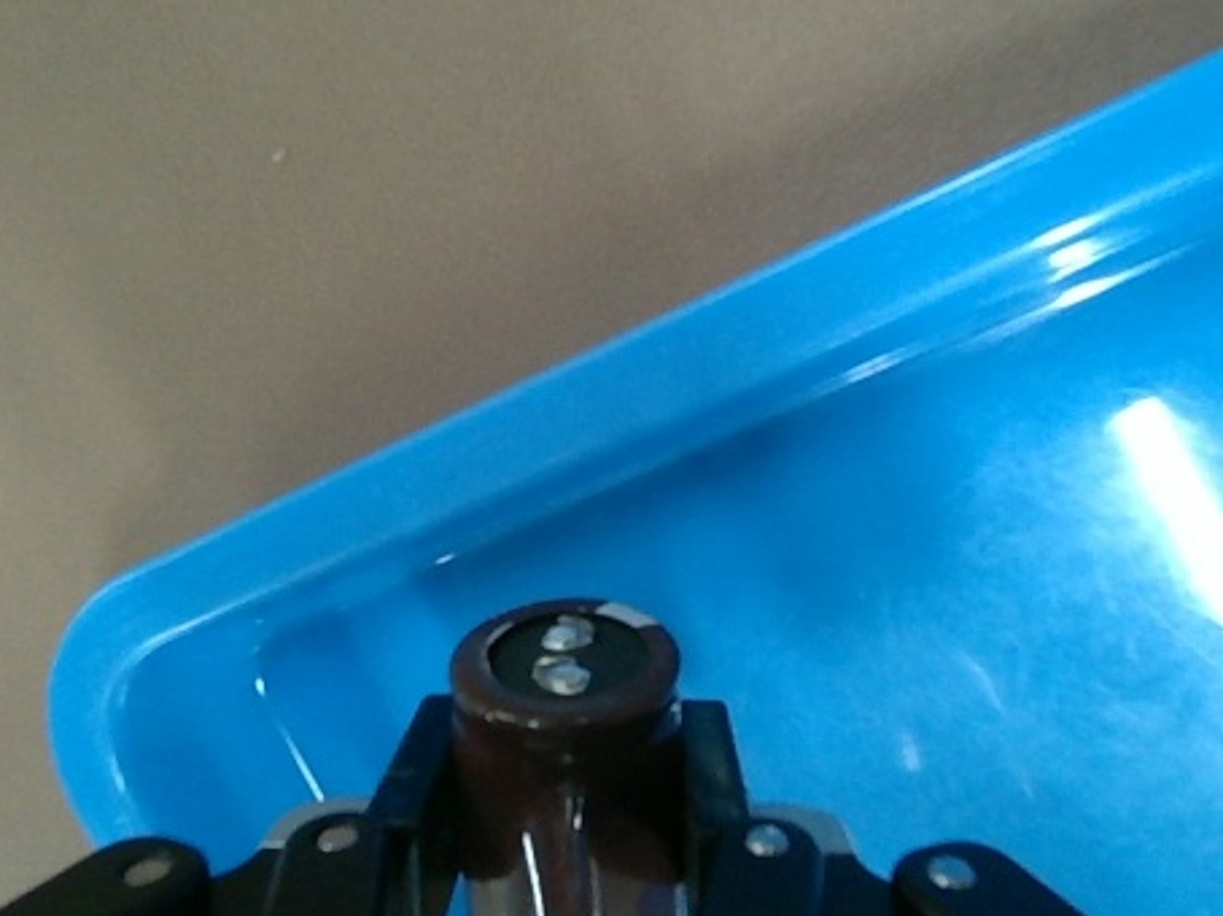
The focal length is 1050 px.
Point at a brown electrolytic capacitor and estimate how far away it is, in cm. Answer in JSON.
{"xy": [567, 685], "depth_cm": 13.2}
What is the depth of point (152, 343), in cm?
19.7
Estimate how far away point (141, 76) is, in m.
0.185
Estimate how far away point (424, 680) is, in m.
0.195
